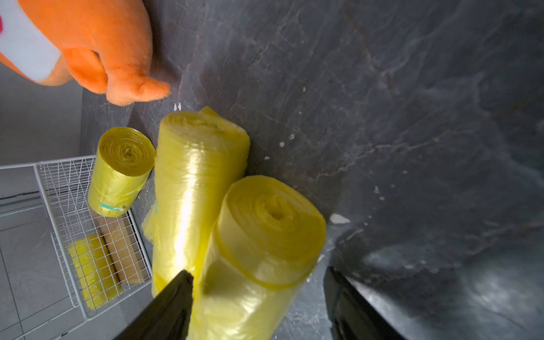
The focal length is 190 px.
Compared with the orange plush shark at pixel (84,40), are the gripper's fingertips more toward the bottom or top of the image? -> bottom
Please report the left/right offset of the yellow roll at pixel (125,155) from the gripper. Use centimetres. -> 13.5 centimetres to the left
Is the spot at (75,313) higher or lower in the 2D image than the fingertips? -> lower
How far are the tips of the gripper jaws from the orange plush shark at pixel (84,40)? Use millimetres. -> 210 millimetres
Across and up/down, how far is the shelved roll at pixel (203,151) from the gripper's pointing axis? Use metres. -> 0.028 metres to the left, 0.056 metres up
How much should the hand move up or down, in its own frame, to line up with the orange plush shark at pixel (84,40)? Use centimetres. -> 10.6 centimetres up
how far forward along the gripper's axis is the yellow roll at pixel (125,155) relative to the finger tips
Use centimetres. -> 10.9 centimetres
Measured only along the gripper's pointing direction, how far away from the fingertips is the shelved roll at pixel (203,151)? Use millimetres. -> 20 millimetres
